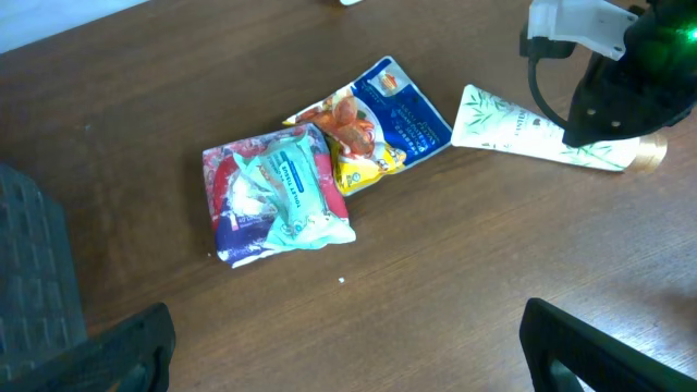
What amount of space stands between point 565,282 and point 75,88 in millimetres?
648

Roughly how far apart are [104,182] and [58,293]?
13.9 centimetres

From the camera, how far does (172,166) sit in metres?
0.429

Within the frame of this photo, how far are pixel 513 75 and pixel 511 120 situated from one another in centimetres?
9.7

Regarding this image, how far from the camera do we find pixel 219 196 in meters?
0.354

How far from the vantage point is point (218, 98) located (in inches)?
17.92

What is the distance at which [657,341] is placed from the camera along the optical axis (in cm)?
35.5

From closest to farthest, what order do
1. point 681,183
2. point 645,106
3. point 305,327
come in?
point 645,106 < point 305,327 < point 681,183

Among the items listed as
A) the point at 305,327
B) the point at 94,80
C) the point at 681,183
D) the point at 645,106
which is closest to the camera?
the point at 645,106

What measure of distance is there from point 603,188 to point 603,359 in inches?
16.45

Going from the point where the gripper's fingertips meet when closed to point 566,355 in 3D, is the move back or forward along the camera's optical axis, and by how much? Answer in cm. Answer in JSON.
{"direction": "back", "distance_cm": 2.0}

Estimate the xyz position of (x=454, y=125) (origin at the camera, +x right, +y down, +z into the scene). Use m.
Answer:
(0.129, -0.087, 0.432)

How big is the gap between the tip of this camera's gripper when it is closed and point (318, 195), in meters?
0.223

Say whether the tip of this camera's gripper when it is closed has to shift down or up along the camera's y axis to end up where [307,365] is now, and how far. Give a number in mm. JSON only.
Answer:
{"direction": "down", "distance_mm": 138}

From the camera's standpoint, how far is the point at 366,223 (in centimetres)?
40.0

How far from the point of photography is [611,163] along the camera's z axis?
0.396 metres

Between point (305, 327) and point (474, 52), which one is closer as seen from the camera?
point (305, 327)

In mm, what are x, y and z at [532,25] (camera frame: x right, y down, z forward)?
(151, -142, 290)

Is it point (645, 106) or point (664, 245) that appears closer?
point (645, 106)

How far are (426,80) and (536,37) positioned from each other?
175 millimetres

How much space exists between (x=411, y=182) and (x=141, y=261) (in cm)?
32.0

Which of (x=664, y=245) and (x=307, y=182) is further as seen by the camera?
(x=664, y=245)

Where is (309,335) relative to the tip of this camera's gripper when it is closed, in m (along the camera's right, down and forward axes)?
(-0.040, 0.110, 0.272)

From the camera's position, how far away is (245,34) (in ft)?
1.586

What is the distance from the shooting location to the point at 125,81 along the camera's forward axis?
46.7 centimetres

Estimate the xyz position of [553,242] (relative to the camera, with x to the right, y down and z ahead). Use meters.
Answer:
(0.226, 0.050, 0.388)

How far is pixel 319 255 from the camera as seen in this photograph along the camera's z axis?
1.285 feet
